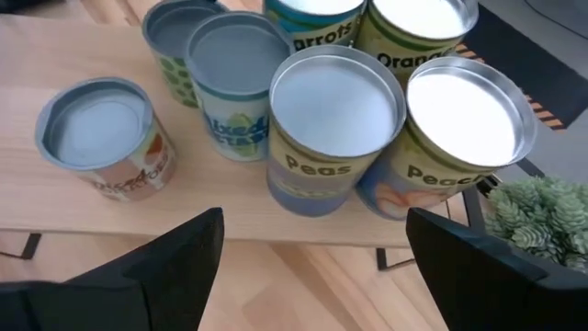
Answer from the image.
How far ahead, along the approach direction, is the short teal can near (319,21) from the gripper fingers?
About 9.5 cm
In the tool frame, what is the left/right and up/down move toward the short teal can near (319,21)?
0.5 cm right, then 7.4 cm up
